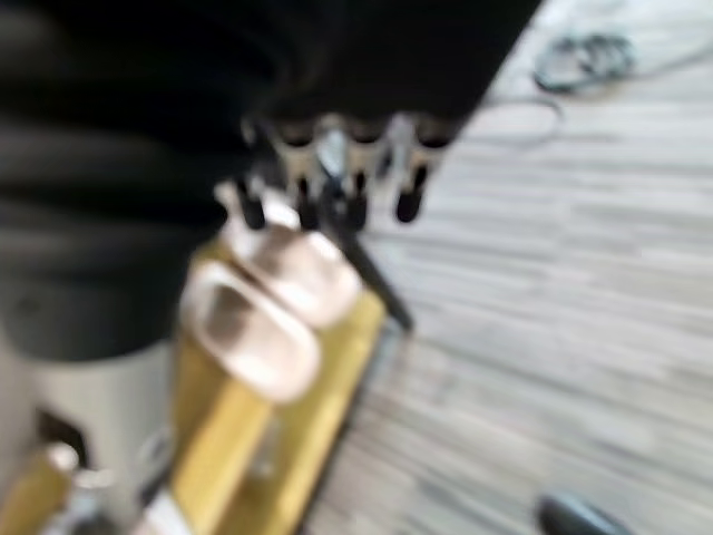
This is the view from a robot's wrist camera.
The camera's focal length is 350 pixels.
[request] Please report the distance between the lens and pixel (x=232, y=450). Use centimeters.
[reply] 37.2 cm.
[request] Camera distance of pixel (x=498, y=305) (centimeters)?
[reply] 56.5 cm.
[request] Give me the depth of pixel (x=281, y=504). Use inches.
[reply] 18.7 in.
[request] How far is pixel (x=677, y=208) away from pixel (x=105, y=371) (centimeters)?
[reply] 71.6 cm.
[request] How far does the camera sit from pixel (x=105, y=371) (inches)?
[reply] 2.5 in.
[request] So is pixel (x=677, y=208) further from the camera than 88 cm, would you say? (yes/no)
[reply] No.
